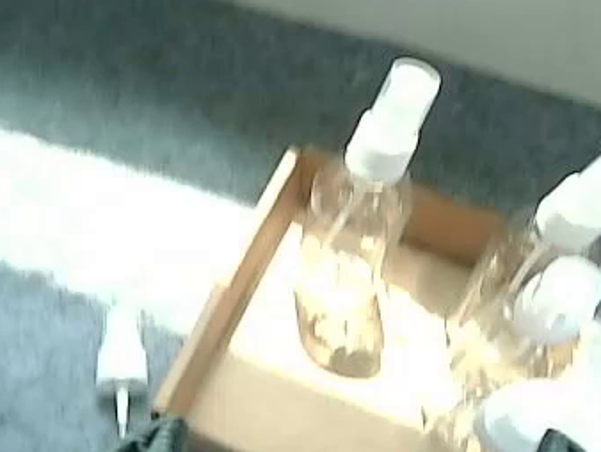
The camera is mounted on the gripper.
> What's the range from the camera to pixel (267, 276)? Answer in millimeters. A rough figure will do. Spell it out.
Three hundred ninety-two millimetres
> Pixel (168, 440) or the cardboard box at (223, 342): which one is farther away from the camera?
The cardboard box at (223, 342)
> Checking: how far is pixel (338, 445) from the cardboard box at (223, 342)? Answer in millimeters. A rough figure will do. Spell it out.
Seventy-one millimetres
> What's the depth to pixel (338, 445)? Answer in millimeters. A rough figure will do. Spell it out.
Three hundred fifty millimetres
